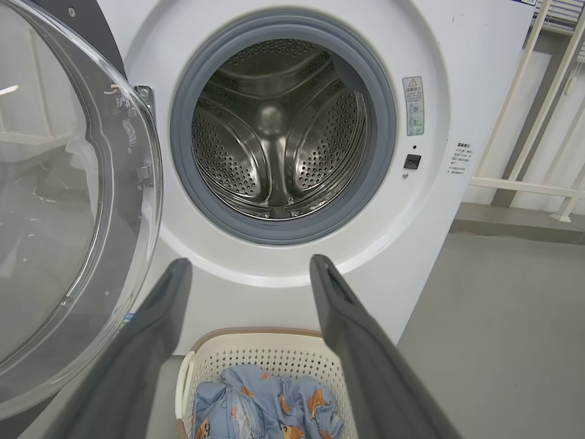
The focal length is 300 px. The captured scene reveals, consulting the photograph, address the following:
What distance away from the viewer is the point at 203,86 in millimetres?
384

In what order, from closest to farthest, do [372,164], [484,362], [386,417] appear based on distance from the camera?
[386,417], [372,164], [484,362]

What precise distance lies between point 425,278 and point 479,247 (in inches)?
35.79

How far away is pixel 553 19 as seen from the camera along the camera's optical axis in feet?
3.64

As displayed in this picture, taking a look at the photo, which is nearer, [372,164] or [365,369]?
[365,369]

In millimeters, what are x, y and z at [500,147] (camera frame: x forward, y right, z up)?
(1412, 923, 322)

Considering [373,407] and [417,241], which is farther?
[417,241]

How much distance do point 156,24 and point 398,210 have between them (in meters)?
0.43

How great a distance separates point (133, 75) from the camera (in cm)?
35.8

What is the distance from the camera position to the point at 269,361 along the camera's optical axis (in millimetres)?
567

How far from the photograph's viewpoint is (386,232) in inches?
20.39

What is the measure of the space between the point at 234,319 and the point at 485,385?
56.2 centimetres

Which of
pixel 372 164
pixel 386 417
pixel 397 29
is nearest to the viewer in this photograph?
pixel 386 417

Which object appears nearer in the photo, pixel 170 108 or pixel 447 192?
pixel 170 108

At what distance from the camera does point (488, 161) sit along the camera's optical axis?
4.662 ft

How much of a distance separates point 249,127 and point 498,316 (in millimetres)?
895

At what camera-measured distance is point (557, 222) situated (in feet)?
4.83

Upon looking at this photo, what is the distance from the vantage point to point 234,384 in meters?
0.50

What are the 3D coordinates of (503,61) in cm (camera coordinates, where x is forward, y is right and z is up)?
(40.2, 27.2, 20.4)

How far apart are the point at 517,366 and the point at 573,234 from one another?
100.3cm

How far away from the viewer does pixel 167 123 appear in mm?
393

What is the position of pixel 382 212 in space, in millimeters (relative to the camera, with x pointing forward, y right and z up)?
(507, 144, 11)

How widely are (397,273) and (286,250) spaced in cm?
19.6
